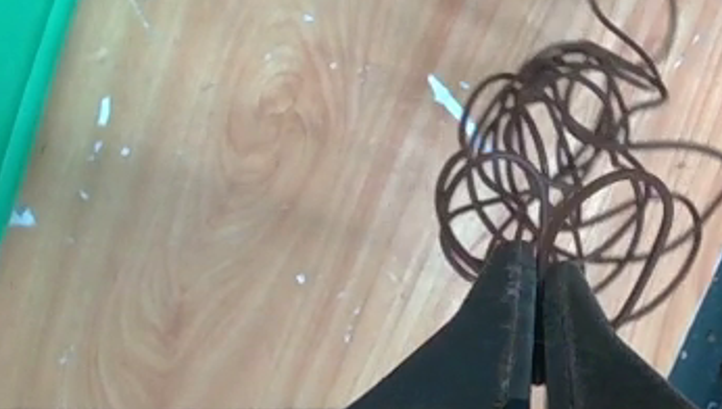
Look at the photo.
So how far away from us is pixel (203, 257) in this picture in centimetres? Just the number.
30.2
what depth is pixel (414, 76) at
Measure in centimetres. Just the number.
28.9
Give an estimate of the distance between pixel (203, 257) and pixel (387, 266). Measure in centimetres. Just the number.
5.8
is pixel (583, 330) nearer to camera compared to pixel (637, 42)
Yes.
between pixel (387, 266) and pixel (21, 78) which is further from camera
pixel (387, 266)
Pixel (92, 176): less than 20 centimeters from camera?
No.
